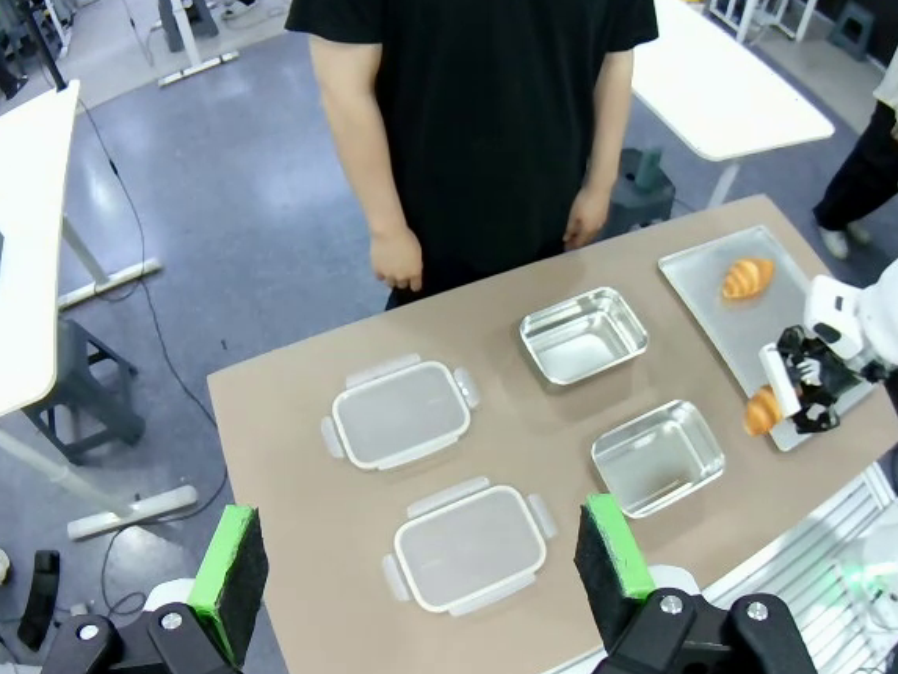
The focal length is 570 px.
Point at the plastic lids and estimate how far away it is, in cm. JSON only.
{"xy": [401, 416], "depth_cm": 83.1}
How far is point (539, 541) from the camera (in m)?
0.736
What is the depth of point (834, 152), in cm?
249.4
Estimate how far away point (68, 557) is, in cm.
156.6
